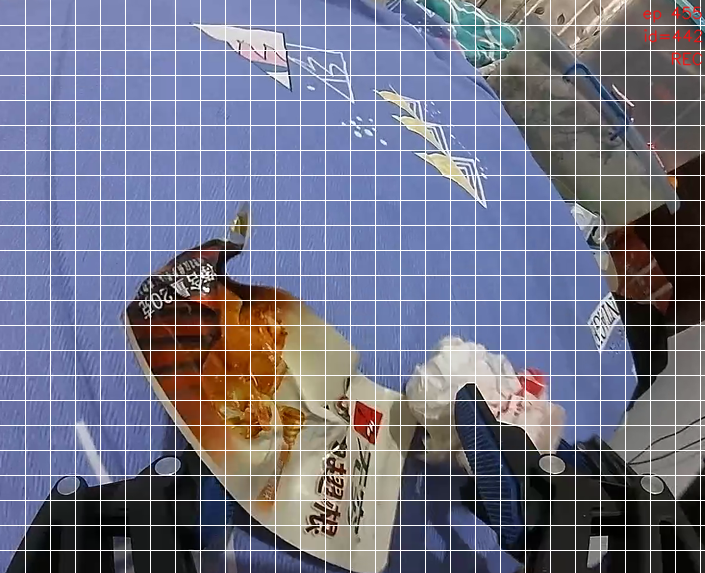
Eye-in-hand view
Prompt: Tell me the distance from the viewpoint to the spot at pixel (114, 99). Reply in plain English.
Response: Seen from the camera, the spot at pixel (114, 99) lies at a depth of 14.6 centimeters.

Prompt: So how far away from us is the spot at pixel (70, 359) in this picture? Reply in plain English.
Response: From where the picture was taken, the spot at pixel (70, 359) is about 9.3 centimeters away.

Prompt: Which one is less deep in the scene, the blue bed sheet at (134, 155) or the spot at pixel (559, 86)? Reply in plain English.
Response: Of the blue bed sheet at (134, 155) and the spot at pixel (559, 86), the shallower in depth is the blue bed sheet at (134, 155).

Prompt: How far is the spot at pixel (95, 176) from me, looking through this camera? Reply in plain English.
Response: The distance between the camera and the spot at pixel (95, 176) comes out to 12.4 centimeters.

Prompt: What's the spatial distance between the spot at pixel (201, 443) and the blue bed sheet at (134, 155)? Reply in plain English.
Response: The estimated distance from the blue bed sheet at (134, 155) to the spot at pixel (201, 443) is 13.4 centimeters.

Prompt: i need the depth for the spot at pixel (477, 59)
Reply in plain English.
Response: The camera is separated from the spot at pixel (477, 59) by 65.3 centimeters.

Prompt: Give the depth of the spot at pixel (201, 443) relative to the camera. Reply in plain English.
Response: Looking through the camera, the spot at pixel (201, 443) is about 7.5 centimeters away.

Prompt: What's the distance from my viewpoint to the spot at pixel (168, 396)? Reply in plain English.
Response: The z-distance from the camera to the spot at pixel (168, 396) is 7.4 centimeters.

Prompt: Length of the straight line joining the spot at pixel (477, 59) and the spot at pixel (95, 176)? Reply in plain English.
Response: In the real scene, the spot at pixel (477, 59) and the spot at pixel (95, 176) are separated by 79.0 centimeters, point to point.

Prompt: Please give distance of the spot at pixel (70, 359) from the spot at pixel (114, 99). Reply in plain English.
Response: Measured point to point, the spot at pixel (70, 359) and the spot at pixel (114, 99) are 13.9 centimeters apart.

